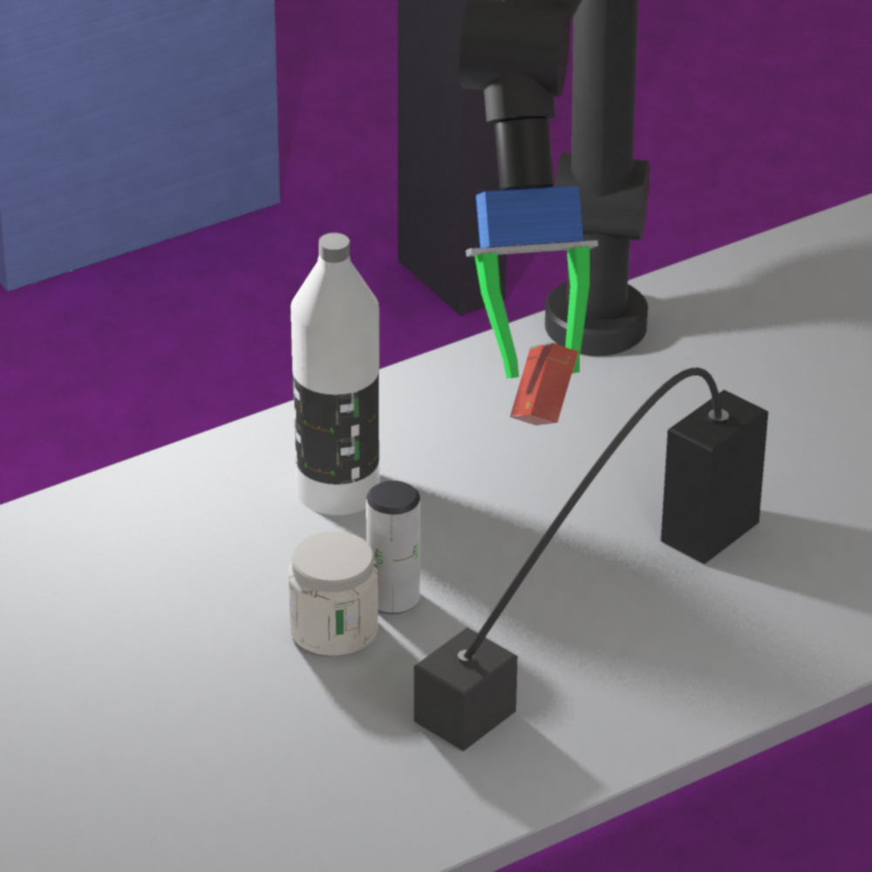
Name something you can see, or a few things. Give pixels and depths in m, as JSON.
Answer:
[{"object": "jar", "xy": [333, 594], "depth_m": 3.066}, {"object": "box", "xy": [543, 384], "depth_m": 3.022}]

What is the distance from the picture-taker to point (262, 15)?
483.6 centimetres

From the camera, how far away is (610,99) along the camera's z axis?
10.935ft

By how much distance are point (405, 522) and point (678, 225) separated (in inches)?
78.81

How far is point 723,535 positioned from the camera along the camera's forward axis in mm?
3237

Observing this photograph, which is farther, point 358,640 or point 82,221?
point 82,221

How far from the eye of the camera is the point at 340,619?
10.107ft

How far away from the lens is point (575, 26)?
329.1 centimetres

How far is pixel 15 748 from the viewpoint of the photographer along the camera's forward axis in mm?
3004

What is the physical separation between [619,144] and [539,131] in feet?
1.144

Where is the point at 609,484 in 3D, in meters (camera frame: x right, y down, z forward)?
(0.184, 0.051, 3.342)

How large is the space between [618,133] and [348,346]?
1.363 feet

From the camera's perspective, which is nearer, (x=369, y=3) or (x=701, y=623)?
(x=701, y=623)

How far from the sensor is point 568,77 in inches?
211.95

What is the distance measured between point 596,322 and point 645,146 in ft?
5.660

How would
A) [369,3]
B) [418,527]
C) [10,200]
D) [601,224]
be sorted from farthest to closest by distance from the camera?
[369,3] → [10,200] → [601,224] → [418,527]

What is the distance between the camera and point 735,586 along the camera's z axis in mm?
3206

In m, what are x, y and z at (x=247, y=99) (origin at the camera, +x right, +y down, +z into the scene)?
(-0.293, -0.521, 4.905)
